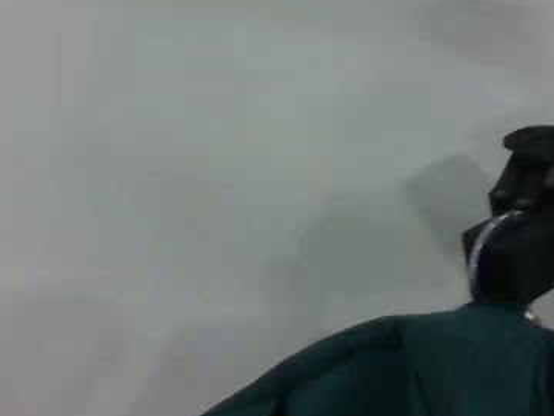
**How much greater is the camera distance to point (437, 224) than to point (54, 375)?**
8.4 cm.

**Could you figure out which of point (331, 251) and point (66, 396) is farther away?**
Point (331, 251).

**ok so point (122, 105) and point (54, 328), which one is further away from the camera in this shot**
Point (122, 105).

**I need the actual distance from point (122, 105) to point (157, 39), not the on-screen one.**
5.7 cm.

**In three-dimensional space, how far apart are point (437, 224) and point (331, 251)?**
5.7 cm.

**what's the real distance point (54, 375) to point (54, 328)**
2.1 cm.

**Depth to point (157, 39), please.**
50.8 cm.

